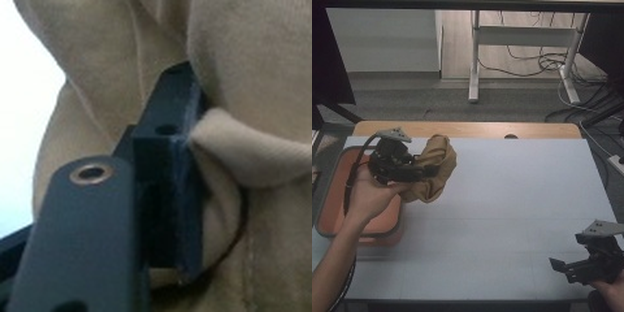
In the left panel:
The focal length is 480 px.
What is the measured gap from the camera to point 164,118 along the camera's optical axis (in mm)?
88

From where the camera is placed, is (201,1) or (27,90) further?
(27,90)

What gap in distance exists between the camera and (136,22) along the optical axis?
0.357ft

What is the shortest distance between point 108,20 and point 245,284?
6.5cm

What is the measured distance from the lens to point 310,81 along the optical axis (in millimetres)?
78

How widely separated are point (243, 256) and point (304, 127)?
2.9 centimetres

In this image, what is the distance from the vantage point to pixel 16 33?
377 mm

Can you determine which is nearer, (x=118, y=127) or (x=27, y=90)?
(x=118, y=127)

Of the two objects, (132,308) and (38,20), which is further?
(38,20)

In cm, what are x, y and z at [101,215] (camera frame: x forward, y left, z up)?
(7.3, 0.7, -0.9)

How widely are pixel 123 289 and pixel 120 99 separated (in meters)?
0.06

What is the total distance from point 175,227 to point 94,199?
1.7cm

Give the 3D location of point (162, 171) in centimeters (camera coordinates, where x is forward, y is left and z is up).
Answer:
(8.4, -0.1, -0.3)

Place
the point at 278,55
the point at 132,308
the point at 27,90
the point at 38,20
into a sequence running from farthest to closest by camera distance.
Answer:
the point at 27,90 → the point at 38,20 → the point at 278,55 → the point at 132,308

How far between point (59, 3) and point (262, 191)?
0.06m

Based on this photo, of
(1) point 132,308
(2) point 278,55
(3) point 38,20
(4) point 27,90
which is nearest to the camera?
(1) point 132,308

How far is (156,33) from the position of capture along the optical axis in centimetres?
10.7

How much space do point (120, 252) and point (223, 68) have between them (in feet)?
0.13

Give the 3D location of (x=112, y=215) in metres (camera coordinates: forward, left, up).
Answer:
(0.072, 0.006, -0.009)

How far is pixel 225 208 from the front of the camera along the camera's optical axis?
0.298 feet

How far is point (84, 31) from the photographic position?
0.11 m

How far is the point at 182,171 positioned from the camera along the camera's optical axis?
8.4cm

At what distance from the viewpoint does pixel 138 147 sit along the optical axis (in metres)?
0.09
